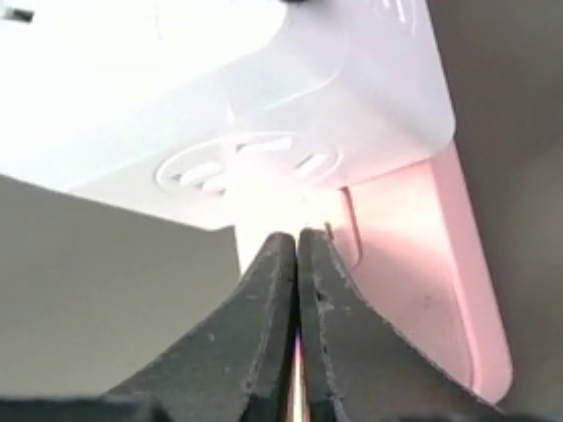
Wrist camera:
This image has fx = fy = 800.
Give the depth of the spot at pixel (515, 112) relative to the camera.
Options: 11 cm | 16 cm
16 cm
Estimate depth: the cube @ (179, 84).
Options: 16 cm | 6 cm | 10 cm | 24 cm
10 cm
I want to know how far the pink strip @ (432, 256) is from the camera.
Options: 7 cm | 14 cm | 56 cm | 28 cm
14 cm
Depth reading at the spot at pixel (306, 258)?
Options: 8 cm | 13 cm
13 cm
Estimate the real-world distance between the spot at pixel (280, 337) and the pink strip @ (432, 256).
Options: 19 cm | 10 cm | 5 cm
5 cm
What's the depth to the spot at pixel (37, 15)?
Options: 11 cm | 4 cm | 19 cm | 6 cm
11 cm
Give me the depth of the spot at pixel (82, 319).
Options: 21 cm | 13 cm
21 cm
